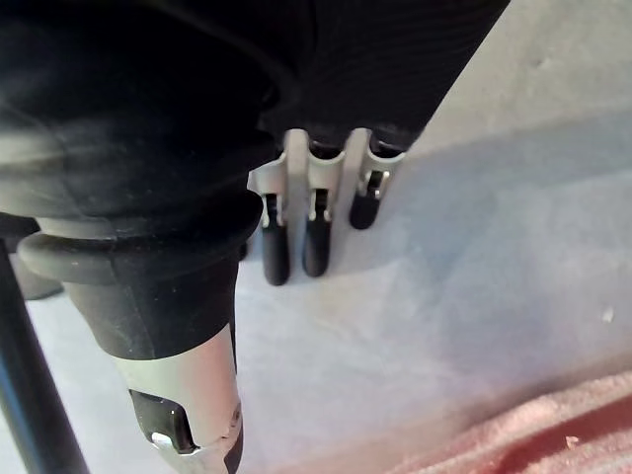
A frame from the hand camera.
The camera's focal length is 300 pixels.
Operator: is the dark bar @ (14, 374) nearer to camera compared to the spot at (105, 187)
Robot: No
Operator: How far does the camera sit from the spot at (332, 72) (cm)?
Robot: Looks like 7.0 cm.
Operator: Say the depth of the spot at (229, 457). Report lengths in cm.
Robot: The camera is 9.1 cm from the spot at (229, 457).
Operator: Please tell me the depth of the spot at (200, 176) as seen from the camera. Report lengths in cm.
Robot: The camera is 5.2 cm from the spot at (200, 176).
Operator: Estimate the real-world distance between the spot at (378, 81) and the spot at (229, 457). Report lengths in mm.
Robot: That's roughly 116 mm.
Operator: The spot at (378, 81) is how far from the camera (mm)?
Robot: That's 75 mm.
